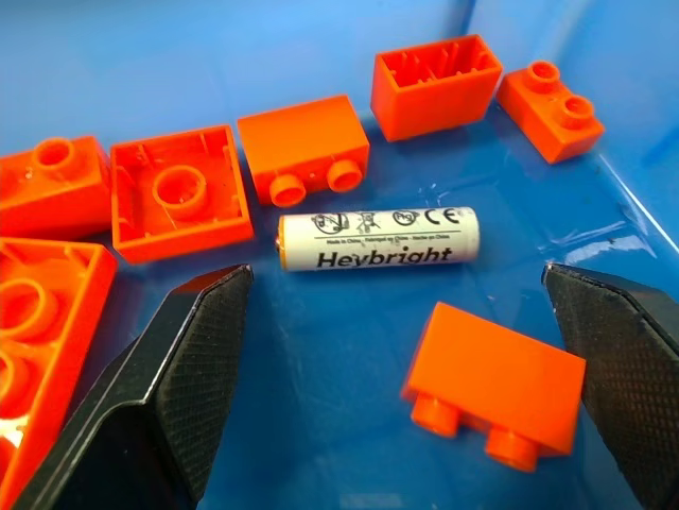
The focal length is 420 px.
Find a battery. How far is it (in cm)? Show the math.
Position in the image: (319, 241)
Endpoints: (277, 243), (478, 233)
Size in the image = √((478 - 277)² + (243 - 233)²) = 201 px
True size ≈ 5.0 cm
Depth = focal length · true size / size in the image = 420 · 5.0 / 201 = 10.4 cm
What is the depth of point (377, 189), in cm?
12.4
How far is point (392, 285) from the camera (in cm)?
11.1
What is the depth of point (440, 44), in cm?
11.8
